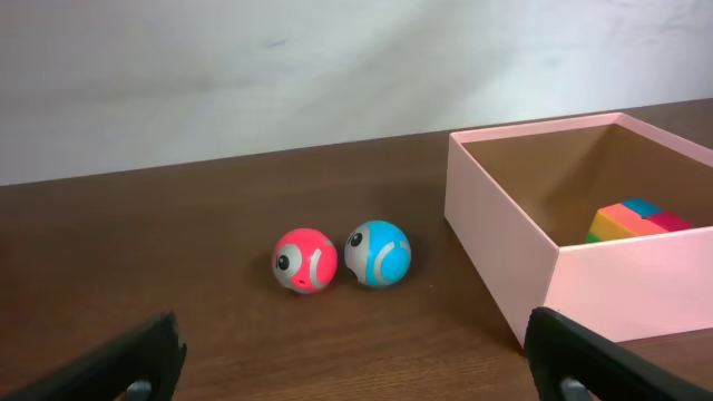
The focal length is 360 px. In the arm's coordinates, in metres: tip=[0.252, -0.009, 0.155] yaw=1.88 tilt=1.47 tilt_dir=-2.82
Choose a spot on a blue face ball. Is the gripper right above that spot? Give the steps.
Blue face ball: at (377, 251)
Going straight down, the gripper lands: below the picture
Gap right in the picture ≈ 0.007 m
Gap up in the picture ≈ 0.172 m
Picture right, in the arm's axes = (cos(yaw), sin(yaw)) = (cos(1.88), sin(1.88)) = (-0.304, 0.953)
Picture up, in the arm's axes = (-sin(yaw), cos(yaw)) = (-0.953, -0.304)
Move = gap right * picture right + gap up * picture up = 0.007 * (-0.304, 0.953) + 0.172 * (-0.953, -0.304) = (-0.166, -0.046) m
New position = tip + move = (0.252, -0.009) + (-0.166, -0.046) = (0.086, -0.055) m
Distance to move = sqrt((-0.166)^2 + (-0.046)^2) = 0.172 m
Lined up (within 0.02 m)? 0.172 >= 0.02, so no
